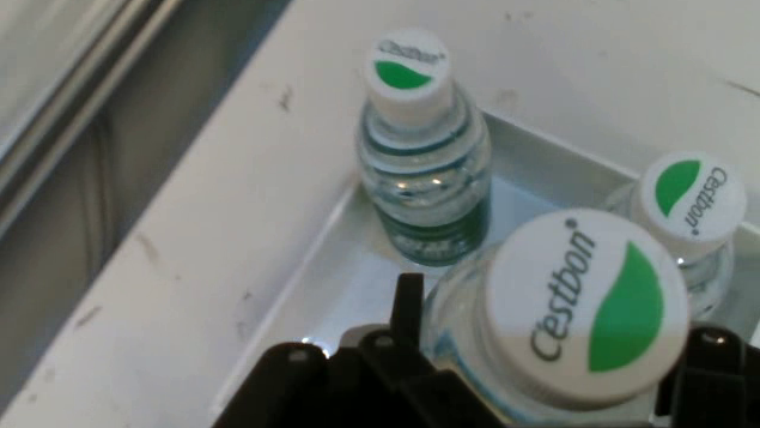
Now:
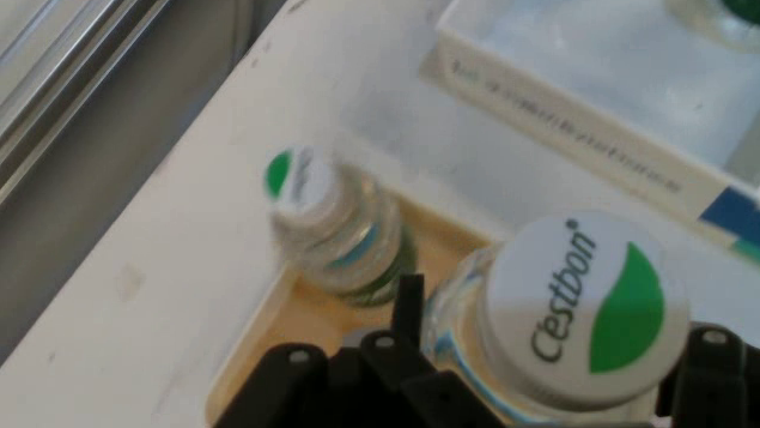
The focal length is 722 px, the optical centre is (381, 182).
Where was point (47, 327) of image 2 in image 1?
out of view
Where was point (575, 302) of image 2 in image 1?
moved
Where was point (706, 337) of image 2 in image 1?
on the gripper
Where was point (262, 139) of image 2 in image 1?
out of view
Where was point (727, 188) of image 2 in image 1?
out of view
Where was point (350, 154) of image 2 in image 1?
out of view
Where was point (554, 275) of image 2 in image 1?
moved
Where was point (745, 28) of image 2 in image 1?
hidden
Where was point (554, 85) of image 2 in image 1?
out of view
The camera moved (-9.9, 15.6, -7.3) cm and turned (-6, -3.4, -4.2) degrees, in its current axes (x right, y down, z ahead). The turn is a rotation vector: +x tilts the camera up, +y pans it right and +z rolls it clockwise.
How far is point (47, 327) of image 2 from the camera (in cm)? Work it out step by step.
Same point in image 1: out of view, so can't triangulate
Depth by eye ≈ 49.4 cm
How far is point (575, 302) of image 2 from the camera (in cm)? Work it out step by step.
Same point in image 1: it moved, so can't triangulate
Depth by eye ≈ 13.7 cm
